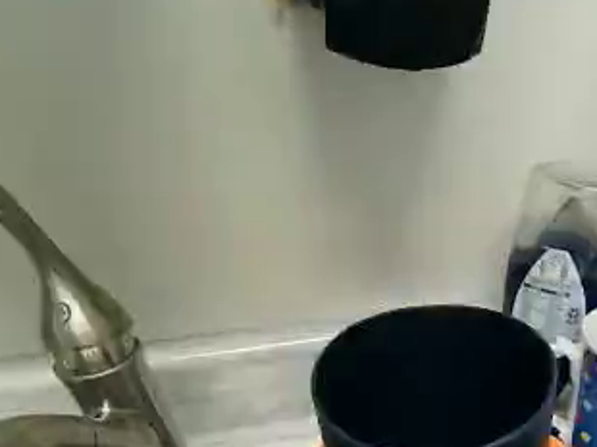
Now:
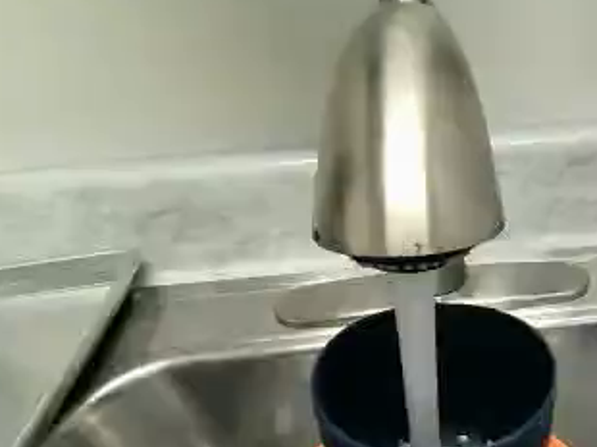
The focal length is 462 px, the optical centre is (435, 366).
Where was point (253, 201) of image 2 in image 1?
out of view
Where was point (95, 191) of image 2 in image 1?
out of view
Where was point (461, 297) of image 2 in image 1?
out of view
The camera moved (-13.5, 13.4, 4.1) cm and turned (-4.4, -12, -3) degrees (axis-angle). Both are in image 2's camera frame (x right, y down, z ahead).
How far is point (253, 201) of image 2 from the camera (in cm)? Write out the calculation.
In image 1: out of view, so can't triangulate
Depth by eye ≈ 39.9 cm
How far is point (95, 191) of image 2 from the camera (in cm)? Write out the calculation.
In image 1: out of view, so can't triangulate
Depth by eye ≈ 38.4 cm
